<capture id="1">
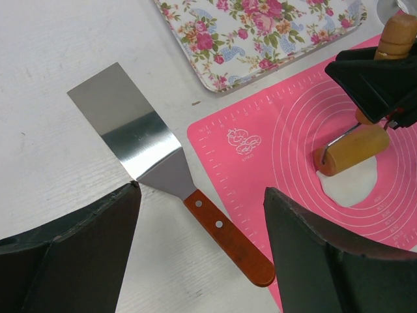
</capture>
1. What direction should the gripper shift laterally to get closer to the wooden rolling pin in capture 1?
right
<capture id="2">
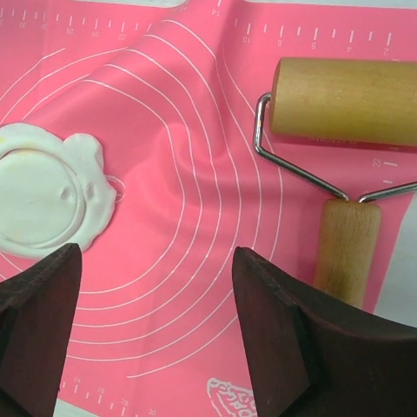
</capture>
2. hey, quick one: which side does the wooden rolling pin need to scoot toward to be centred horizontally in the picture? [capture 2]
left
